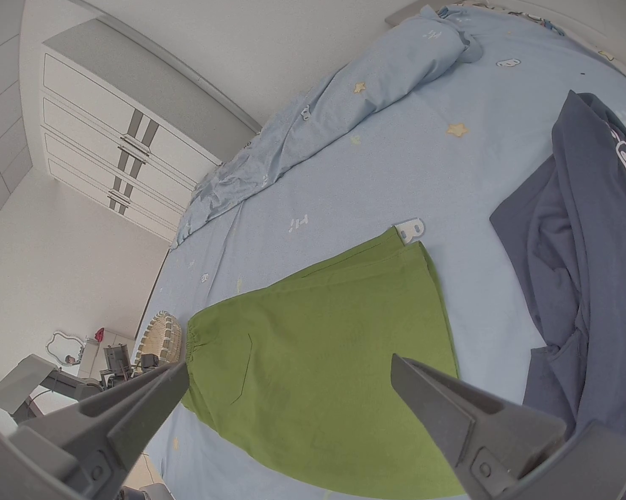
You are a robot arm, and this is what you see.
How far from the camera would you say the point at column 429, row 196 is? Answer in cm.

28.7 centimeters

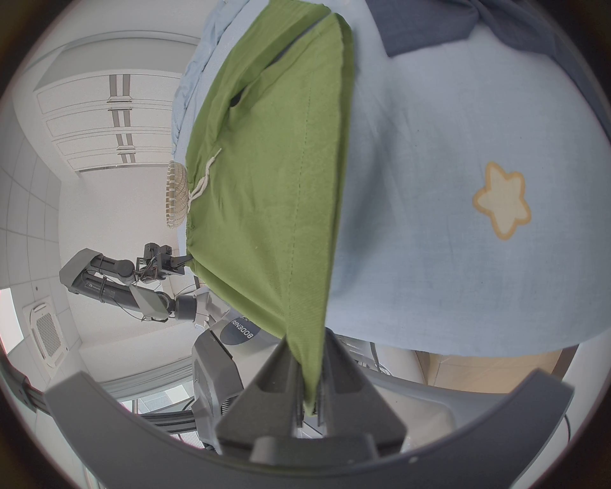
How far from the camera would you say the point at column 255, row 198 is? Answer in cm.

17.6 centimeters

